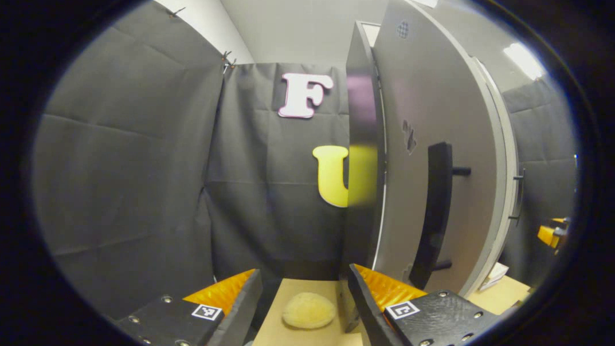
1. Which lies at the greater depth: the coaster seen at (309, 310) or the spot at (308, 136)?
The spot at (308, 136)
2. Estimate the extra distance from the camera to the spot at (222, 73) compared with the spot at (407, 144). A rough figure will do. Don't use digits.
Six hundred fifteen millimetres
3. Distance of the spot at (290, 193) from the lens? A rough figure will do. Don't use digits.
Eight hundred twenty-three millimetres
4. depth from camera for the spot at (267, 242)
A rough figure will do. Don't use digits.
Eight hundred four millimetres
5. How far does the spot at (210, 176) lie from the point of view of this shot? A rough figure will do. Don't use digits.
Seven hundred eighty-two millimetres
